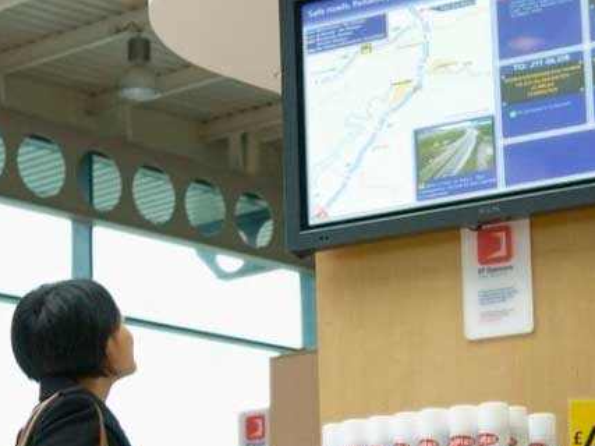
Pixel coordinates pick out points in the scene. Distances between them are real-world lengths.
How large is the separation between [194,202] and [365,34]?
10.9 metres

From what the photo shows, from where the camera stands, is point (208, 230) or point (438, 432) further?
point (208, 230)

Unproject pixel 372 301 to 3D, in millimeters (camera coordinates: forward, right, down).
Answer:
(4739, 184, 192)

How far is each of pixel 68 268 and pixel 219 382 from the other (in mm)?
1830

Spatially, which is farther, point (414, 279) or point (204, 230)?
point (204, 230)

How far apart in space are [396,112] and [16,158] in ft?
31.5

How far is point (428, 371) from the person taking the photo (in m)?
4.62

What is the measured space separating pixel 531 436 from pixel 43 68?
34.2ft

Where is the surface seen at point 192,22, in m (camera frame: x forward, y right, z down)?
(5.32, -0.28, -0.54)

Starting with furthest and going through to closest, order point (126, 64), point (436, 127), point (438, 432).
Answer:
point (126, 64)
point (436, 127)
point (438, 432)

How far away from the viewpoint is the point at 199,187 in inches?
610

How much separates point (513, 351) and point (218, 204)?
11121mm

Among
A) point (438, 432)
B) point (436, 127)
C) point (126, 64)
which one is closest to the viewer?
point (438, 432)

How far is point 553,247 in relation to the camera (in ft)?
14.6

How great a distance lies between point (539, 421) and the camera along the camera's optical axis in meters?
3.86

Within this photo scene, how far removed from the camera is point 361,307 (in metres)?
4.76

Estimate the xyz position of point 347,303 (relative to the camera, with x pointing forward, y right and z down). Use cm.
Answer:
(479, 12, 20)

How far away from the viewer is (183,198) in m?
15.2

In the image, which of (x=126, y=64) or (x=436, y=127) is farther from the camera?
(x=126, y=64)

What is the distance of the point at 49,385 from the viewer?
11.0 ft

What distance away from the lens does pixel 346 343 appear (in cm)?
479

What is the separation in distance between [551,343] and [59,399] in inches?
60.2

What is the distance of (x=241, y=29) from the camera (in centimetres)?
541
